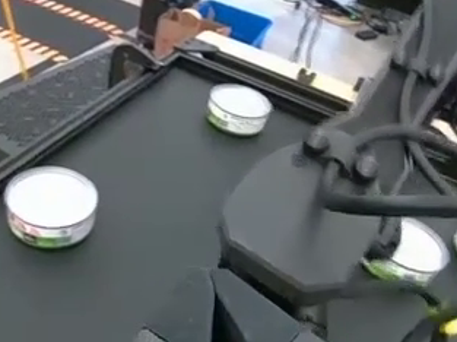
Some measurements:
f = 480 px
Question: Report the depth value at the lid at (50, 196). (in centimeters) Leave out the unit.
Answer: 45.8

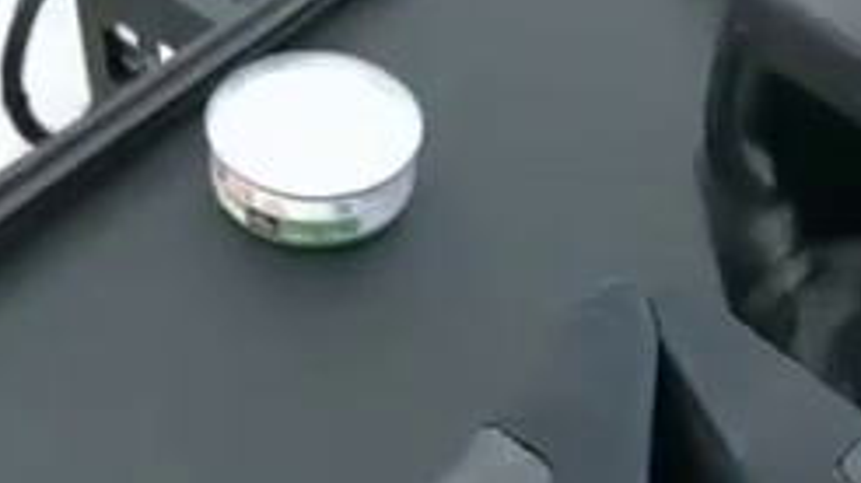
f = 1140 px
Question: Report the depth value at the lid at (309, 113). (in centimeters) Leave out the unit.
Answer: 46.6

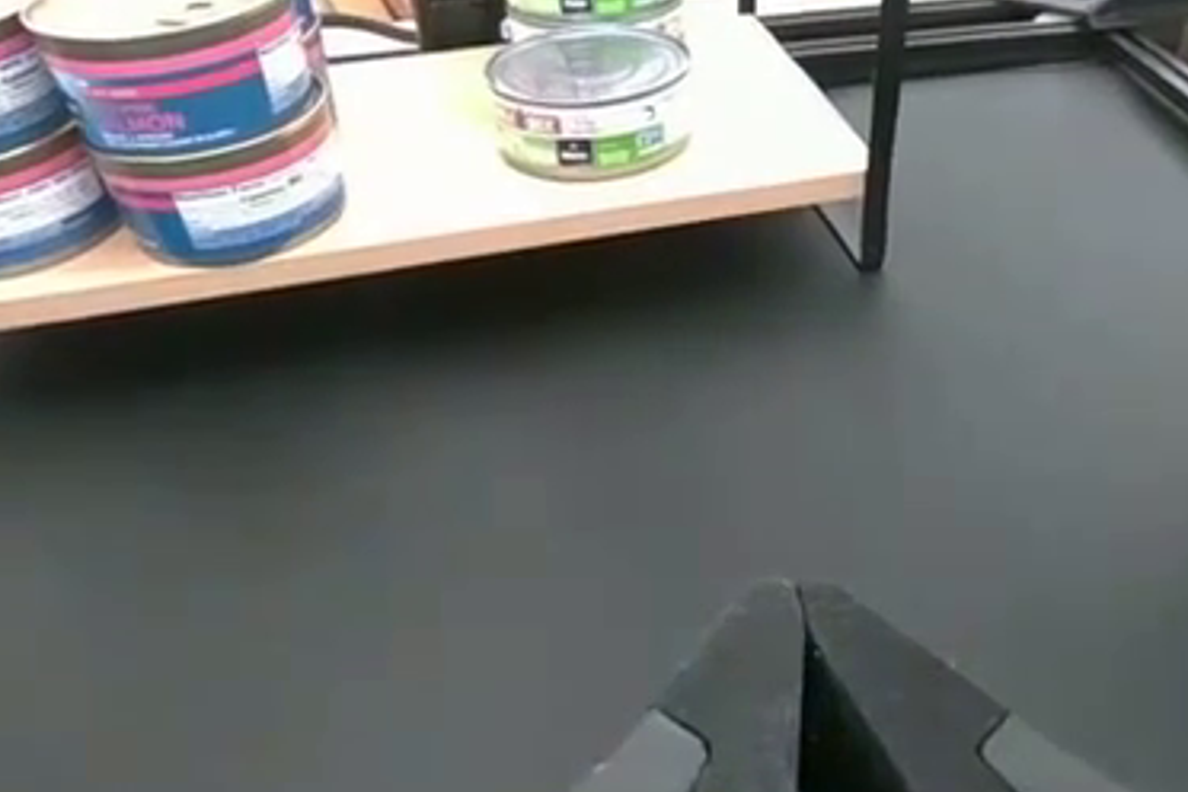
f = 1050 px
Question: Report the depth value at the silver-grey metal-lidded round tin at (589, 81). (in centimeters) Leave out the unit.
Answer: 39.8

